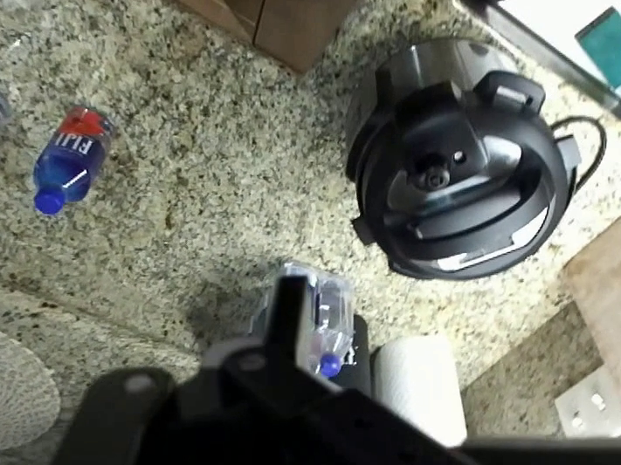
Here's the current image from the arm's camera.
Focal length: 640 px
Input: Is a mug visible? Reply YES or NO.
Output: NO.
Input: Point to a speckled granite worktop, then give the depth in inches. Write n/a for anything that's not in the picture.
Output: 180,249, 40.9 in
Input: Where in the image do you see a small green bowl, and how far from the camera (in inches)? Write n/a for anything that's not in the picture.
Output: n/a
